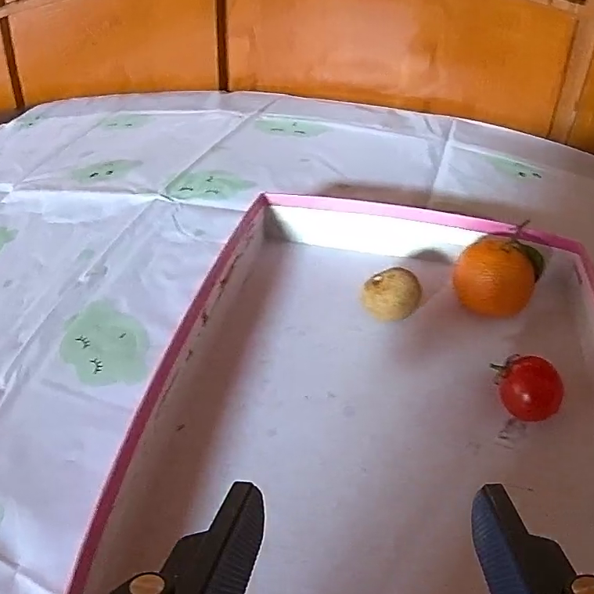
If pixels are streamed from the bottom row upward, does the tomato at (532, 388) arrive before the pale fruit at (391, 292)?
yes
Would the pale fruit at (391, 292) survive a crop that discards the right half of the image?
no
Looking at this photo directly, which side of the picture is the tomato at (532, 388) on, left or right?
right
If the image is read out row by row starting from the top, is the tomato at (532, 388) reached after the pale fruit at (391, 292)?
yes
If you cut the photo vertically between the tomato at (532, 388) and the pale fruit at (391, 292), would the pale fruit at (391, 292) be on the right-hand piece?
no
